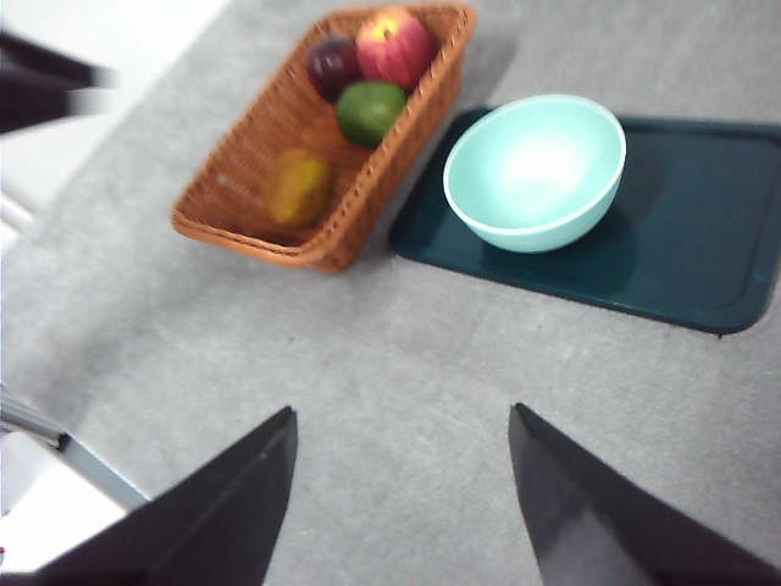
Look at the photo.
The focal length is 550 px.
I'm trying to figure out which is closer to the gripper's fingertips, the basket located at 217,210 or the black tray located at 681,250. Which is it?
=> the black tray
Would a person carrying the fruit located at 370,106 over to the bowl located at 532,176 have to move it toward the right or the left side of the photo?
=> right
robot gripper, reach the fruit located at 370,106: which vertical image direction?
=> up
